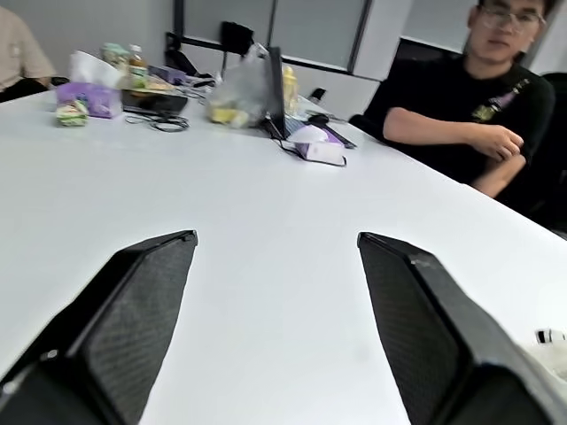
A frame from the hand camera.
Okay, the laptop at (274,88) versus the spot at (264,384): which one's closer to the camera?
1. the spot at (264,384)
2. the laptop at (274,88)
1. the spot at (264,384)
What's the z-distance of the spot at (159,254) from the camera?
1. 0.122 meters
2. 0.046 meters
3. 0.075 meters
3. 0.075 meters
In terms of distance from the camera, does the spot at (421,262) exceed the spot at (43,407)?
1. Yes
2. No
1. Yes
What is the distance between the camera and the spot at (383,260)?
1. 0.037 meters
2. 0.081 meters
2. 0.081 meters
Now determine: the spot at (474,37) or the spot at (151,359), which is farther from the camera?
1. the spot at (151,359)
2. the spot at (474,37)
2. the spot at (474,37)
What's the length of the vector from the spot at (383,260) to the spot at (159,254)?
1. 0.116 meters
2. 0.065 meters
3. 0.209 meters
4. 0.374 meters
2. 0.065 meters
